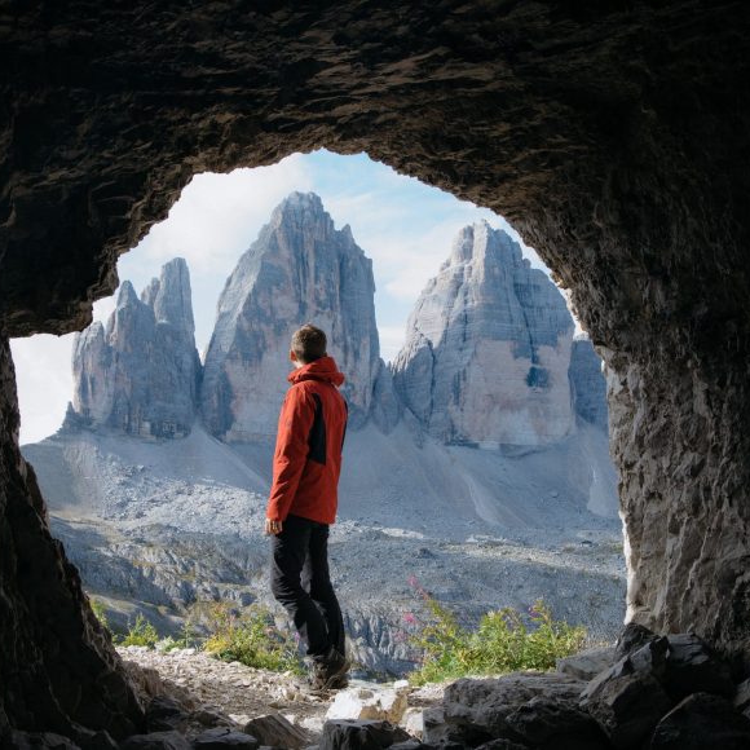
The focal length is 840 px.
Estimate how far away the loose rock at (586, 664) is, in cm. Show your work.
Edges: (556, 672), (615, 652)
Actual size ~ 34.6 cm
Size in the image = sqrt((615 - 556)**2 + (672 - 652)**2) = 62 px
Depth = focal length * actual size / size in the image = 840 * 34.6 / 62 = 468.8 cm
